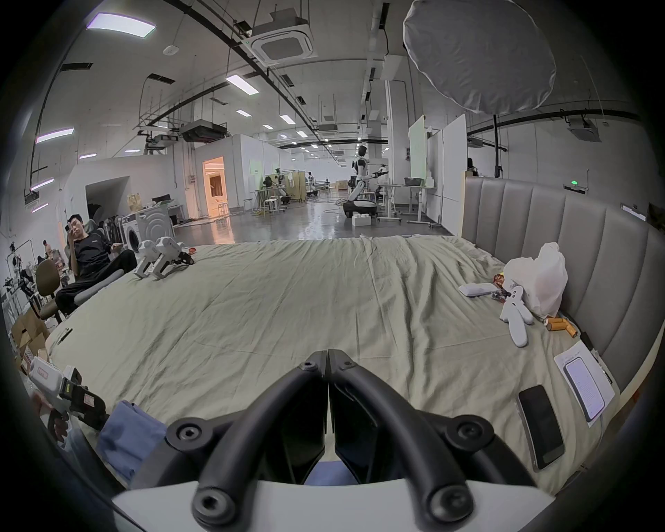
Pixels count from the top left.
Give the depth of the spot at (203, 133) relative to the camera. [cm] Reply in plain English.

The range from the camera to the spot at (203, 133) is 467.2 centimetres.

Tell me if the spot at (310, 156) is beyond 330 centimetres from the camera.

Yes.

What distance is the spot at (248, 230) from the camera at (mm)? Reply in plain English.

The distance from the camera to the spot at (248, 230) is 3993 millimetres.

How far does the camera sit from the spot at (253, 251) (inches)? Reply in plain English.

The depth of the spot at (253, 251) is 35.9 inches.

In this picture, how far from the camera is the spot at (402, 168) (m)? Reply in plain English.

From the viewpoint of this photo, the spot at (402, 168) is 4.947 metres away.

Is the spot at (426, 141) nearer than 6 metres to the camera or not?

Yes.

